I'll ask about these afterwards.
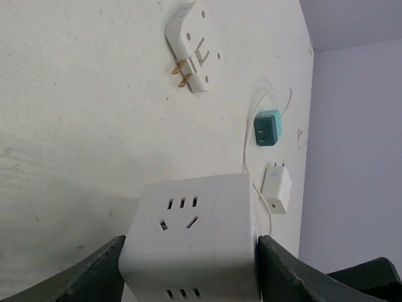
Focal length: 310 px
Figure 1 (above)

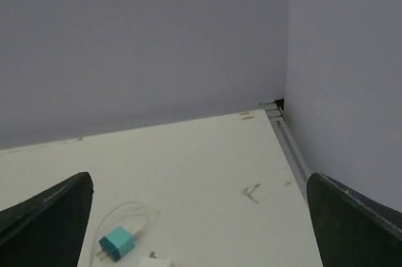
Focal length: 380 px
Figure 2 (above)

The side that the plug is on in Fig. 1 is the right.
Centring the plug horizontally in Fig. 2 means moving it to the right.
